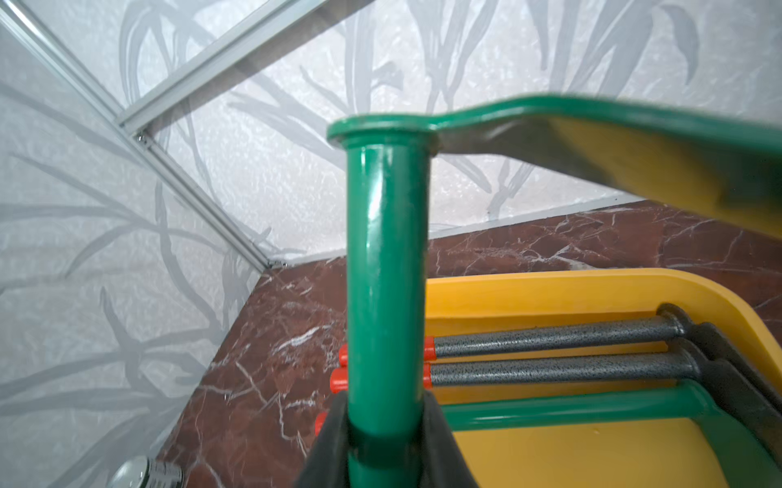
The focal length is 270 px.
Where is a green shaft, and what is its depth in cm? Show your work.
Pixel: (387, 158)
Edge pixels: (347, 310), (424, 309)
Size in pixels = √((424 − 347)² + (310 − 309)²) = 77 px
Actual size ≈ 2.0 cm
Distance from the camera = focal length × actual size ÷ size in pixels = 270 × 2.0 ÷ 77 = 7.0 cm
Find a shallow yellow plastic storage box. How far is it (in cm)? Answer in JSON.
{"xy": [647, 453], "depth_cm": 23.6}
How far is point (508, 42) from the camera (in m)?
0.342
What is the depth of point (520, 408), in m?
0.250
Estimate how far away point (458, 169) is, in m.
0.471
